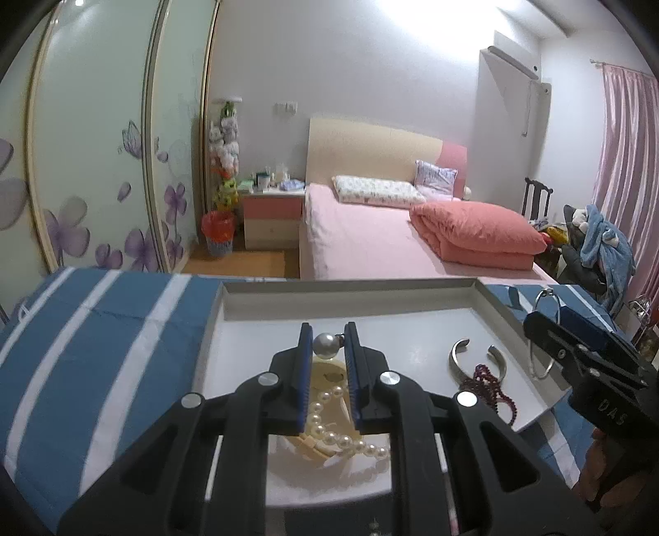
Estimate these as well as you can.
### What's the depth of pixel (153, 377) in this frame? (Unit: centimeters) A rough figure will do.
Close to 17cm.

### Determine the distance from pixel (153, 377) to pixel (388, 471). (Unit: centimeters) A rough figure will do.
roughly 20cm

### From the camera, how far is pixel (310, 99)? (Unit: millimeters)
Approximately 1673mm.

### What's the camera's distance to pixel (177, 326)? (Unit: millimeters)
Roughly 223mm.

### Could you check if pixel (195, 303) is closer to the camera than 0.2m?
no

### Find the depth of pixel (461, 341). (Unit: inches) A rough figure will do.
Depth: 9in.

